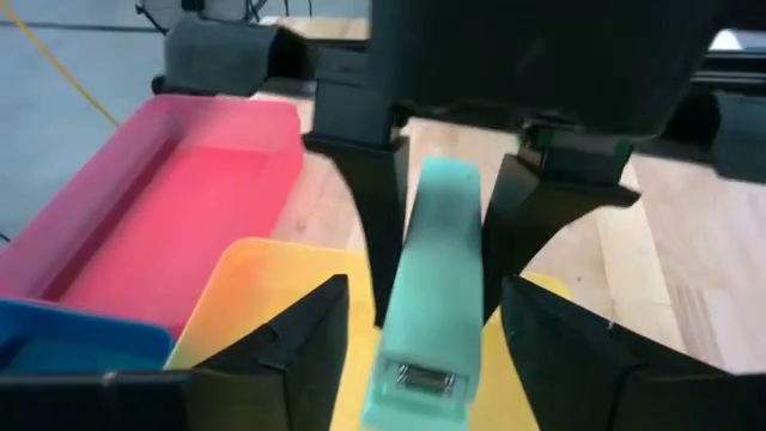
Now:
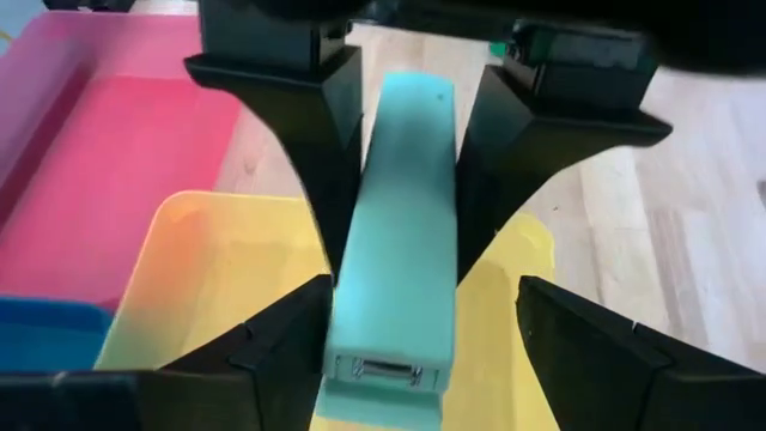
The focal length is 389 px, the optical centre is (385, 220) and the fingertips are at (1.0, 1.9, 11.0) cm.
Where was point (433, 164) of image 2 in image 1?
[464, 224]
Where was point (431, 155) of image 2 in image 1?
[462, 217]
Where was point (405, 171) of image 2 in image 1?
[441, 229]
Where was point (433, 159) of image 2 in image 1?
[464, 221]
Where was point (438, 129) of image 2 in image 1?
[468, 200]
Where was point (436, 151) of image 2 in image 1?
[466, 215]
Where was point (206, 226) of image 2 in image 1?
[263, 270]
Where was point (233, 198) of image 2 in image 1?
[291, 246]
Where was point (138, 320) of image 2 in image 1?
[196, 347]
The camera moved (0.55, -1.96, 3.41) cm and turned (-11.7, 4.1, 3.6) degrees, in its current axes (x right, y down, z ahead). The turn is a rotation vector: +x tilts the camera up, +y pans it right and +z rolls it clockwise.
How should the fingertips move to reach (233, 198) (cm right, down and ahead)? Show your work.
Match in image 1: (291, 246)
Lens distortion: small
Without the rotation = (291, 246) rotated by (11.7, -4.1, -3.6) degrees = (260, 173)
Parallax in x = 260 - 233 = 27 px
Pixels from centre = 260 - 385 = -125 px
Depth = (focal length · move right - pixels from centre · move ahead) / parallax = (389 · 0.55 - (-125) · 3.41) / 27 = (213.95 - (-426.25)) / 27 = 640.2 / 27 = 23.7 cm
Right of the camera = (x - centre x) · depth / focal length = (233 - 385) · 23.7 / 389 = -9.3 cm
Down from the camera = (y - centre y) · depth / focal length = (198 - 220) · 23.7 / 389 = -1.3 cm
From the fingertips = (right, down, depth) - fingertips = (-9.3, -1.3, 23.7) - (1.0, 1.9, 11.0) = (-10.3, -3.2, 12.7) cm
Between the fingers? no
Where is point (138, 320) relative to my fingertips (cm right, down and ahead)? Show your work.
Match in image 1: (196, 347)
Lens distortion: small
Without the rotation = (196, 347) rotated by (11.7, -4.1, -3.6) degrees = (176, 279)
Parallax in y = 279 - 320 = -41 px
Pixels from centre = 279 - 220 = 59 px
Depth = (focal length · move down - pixels from centre · move ahead) / parallax = (389 · (-1.96) - 59 · 3.41) / (-41) = (-762.44 - 201.19) / (-41) = -963.63 / (-41) = 23.5 cm
Right of the camera ≈ -15.1 cm
Down from the camera ≈ 6.1 cm
From the fingertips = (right, down, depth) - fingertips = (-15.1, 6.1, 23.5) - (1.0, 1.9, 11.0) = (-16.1, 4.2, 12.5) cm
Between the fingers? no
